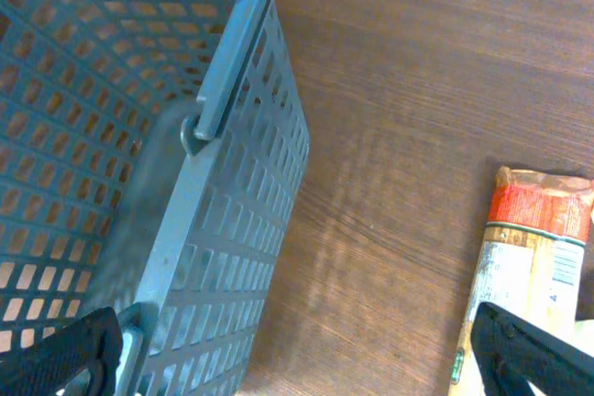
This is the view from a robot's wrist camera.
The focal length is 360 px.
* **TCP lateral offset to the barcode:** 25 cm right
* **required lateral move for the grey perforated basket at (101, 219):** left
